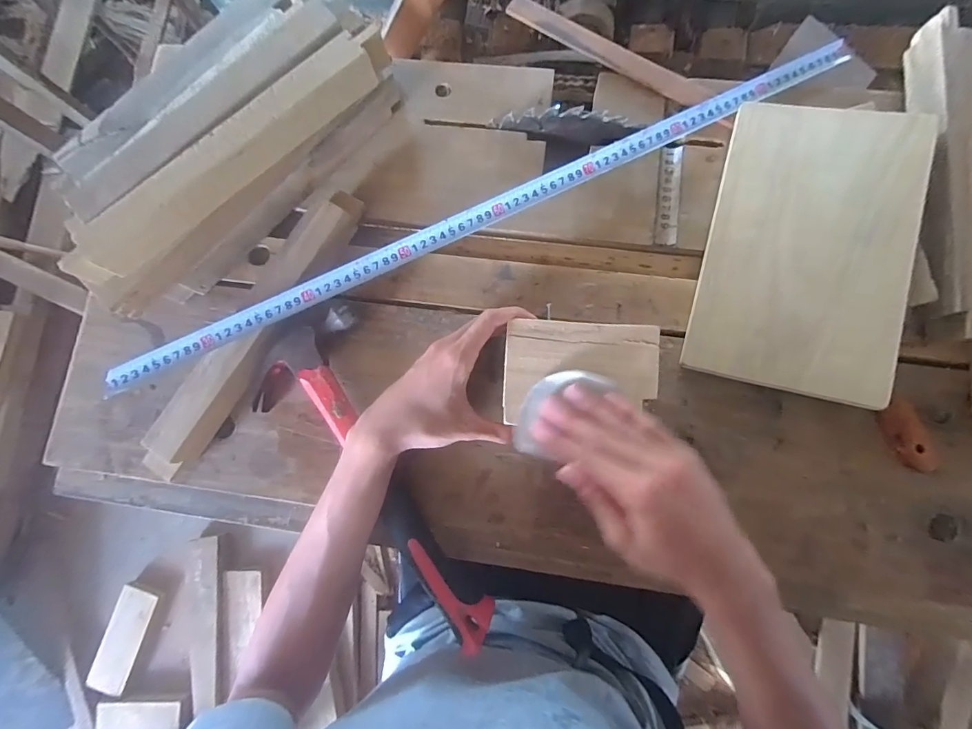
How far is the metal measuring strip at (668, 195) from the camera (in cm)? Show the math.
Opposite edges: (672, 146), (664, 247)
Actual size: about 10.3 cm
Size in pixels = sqrt((672 - 664)^2 + (247 - 146)^2) = 101 px
Focal length: about 440 px
Distance = focal length * actual size / size in pixels = 440 * 10.3 / 101 = 44.9 cm
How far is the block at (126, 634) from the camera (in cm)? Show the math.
Opposite edges: (142, 588), (100, 693)
Actual size: about 31.6 cm
Size in pixels = sqrt((142 - 100)^2 + (693 - 588)^2) = 113 px
Distance = focal length * actual size / size in pixels = 440 * 31.6 / 113 = 123.0 cm
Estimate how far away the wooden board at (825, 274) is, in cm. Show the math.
Opposite edges: (854, 108), (792, 393)
Actual size: about 26.2 cm
Size in pixels = sqrt((854 - 792)^2 + (393 - 108)^2) = 292 px
Distance = focal length * actual size / size in pixels = 440 * 26.2 / 292 = 39.5 cm
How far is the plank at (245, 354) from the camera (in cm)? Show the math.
Opposite edges: (351, 195), (153, 473)
Actual size: about 33.2 cm
Size in pixels = sqrt((351 - 153)^2 + (473 - 195)^2) = 341 px
Distance = focal length * actual size / size in pixels = 440 * 33.2 / 341 = 42.8 cm
